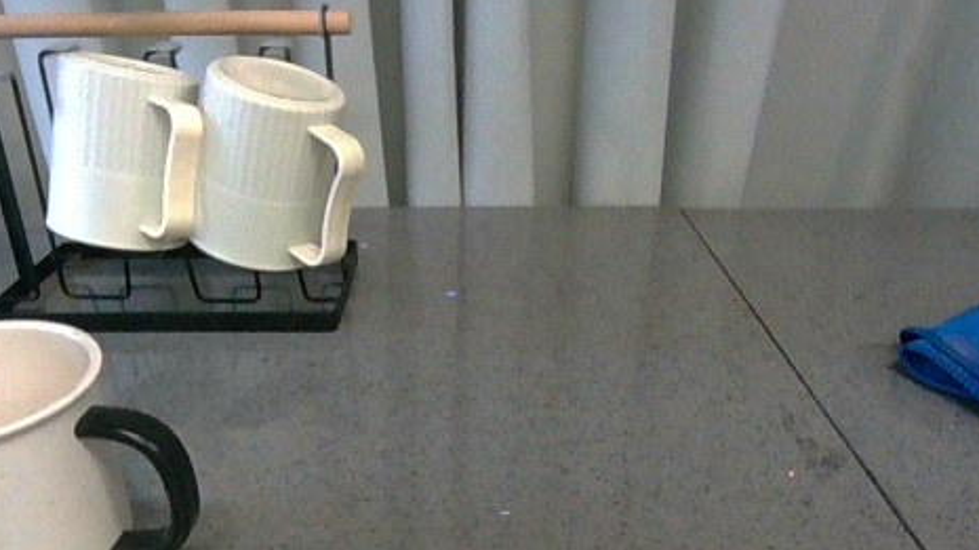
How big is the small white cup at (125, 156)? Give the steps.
Actual size: about 10.2 cm
Edges: (119, 249), (132, 60)
Size in pixels = sqrt((132 - 119)^2 + (249 - 60)^2) = 189 px
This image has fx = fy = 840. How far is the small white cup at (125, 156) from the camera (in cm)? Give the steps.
Distance = focal length * actual size / size in pixels = 840 * 10.2 / 189 = 45.3 cm
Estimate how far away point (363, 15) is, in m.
0.664
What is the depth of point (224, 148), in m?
0.440
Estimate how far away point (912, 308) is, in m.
0.538
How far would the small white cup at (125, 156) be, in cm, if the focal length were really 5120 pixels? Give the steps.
Distance = focal length * actual size / size in pixels = 5120 * 10.2 / 189 = 276.3 cm
